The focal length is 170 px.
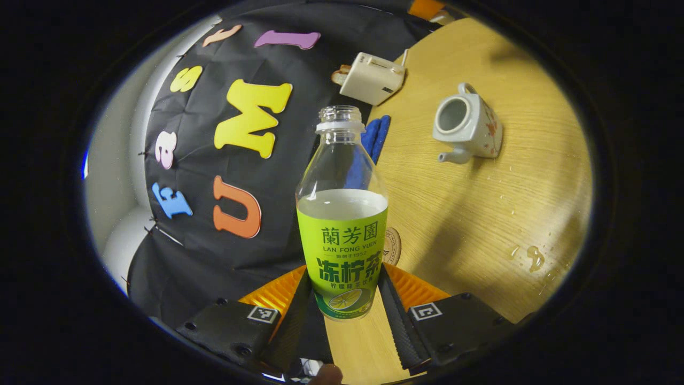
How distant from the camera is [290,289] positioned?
0.094m

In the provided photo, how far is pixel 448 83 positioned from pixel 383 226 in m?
0.299

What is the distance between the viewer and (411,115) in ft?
0.986

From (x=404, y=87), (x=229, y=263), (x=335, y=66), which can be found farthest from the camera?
(x=229, y=263)

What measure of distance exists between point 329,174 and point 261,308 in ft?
0.302

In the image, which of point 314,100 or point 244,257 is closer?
point 314,100

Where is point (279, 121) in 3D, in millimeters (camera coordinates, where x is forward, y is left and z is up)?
(531, 225, 306)

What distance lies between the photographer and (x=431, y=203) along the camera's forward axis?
0.689 feet

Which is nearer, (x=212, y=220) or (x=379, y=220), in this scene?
(x=379, y=220)

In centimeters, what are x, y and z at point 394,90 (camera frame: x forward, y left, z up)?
(35.1, -13.5, 31.4)

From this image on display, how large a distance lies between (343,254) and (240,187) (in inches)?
26.99

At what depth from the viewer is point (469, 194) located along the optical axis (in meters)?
0.149

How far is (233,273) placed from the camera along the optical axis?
2.290 ft

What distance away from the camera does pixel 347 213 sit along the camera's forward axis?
88 millimetres

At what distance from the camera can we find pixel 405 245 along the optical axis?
234mm

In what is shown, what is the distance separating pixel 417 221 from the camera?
22.7 centimetres

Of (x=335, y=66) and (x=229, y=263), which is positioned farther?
(x=229, y=263)

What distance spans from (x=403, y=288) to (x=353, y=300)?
0.133ft

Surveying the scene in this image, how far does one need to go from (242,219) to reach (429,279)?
0.750 m

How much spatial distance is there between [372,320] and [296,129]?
2.124 ft

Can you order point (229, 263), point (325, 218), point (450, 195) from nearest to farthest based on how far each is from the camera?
point (325, 218)
point (450, 195)
point (229, 263)

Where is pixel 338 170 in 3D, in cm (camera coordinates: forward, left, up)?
(9.3, 0.2, 1.6)

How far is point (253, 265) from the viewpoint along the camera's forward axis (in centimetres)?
74.7
